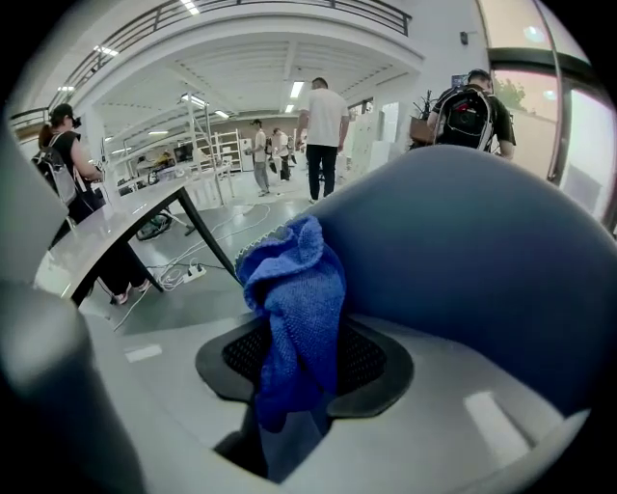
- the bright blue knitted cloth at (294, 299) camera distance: 0.07 m
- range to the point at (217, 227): 1.54 m
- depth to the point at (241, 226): 1.56 m
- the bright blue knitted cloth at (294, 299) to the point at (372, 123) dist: 3.27 m
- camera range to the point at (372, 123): 2.14 m
